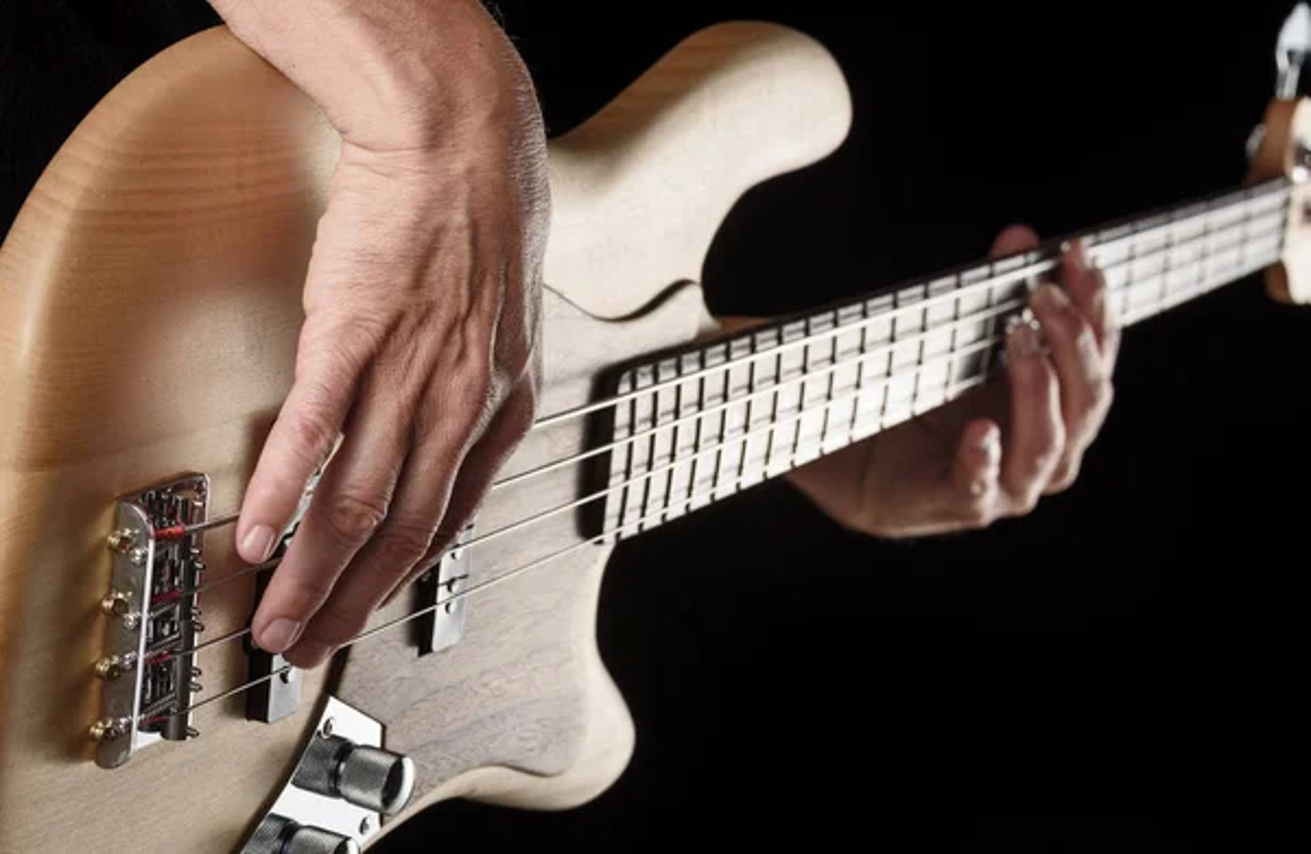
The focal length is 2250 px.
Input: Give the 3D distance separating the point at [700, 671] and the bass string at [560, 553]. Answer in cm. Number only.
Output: 45.0
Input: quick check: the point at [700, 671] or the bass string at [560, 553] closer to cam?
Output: bass string at [560, 553]
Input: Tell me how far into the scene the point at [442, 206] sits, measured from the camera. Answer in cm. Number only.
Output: 90.1
